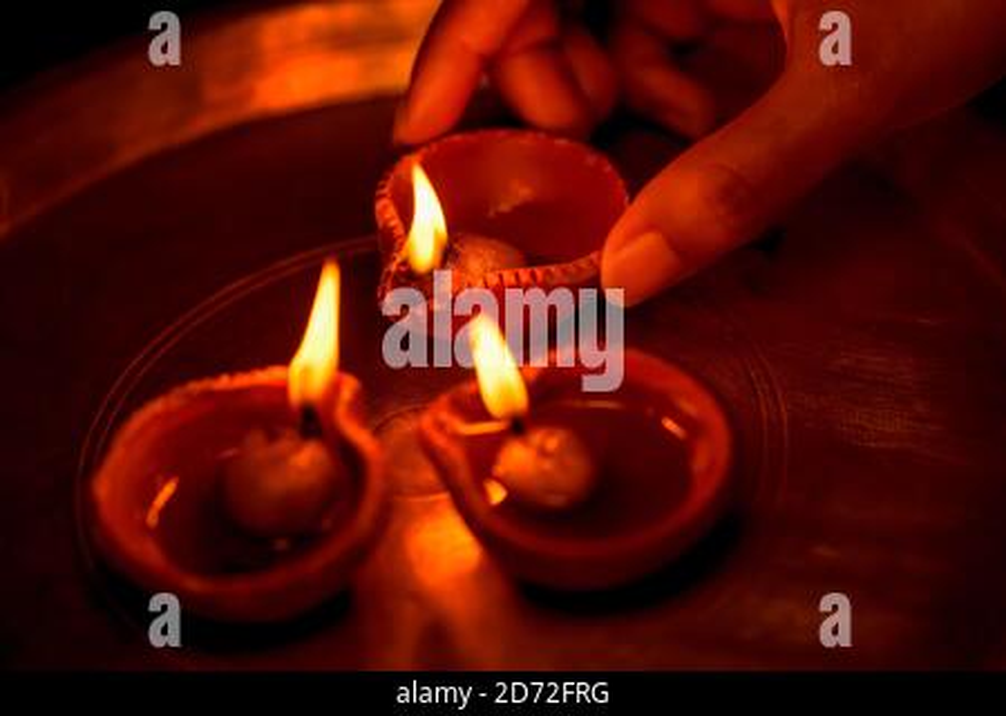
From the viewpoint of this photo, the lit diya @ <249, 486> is 37.7 cm away.
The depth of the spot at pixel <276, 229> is 48.0 cm.
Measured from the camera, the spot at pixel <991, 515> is 40.1 cm away.
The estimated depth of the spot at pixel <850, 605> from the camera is 38.7 cm.
